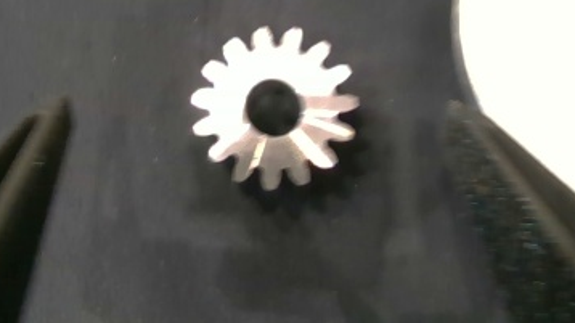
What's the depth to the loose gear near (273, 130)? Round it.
0.16 m from the camera.
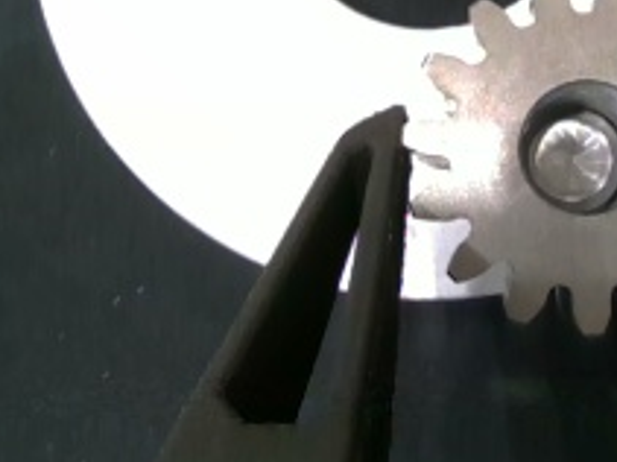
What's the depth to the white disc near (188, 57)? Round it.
0.17 m from the camera.
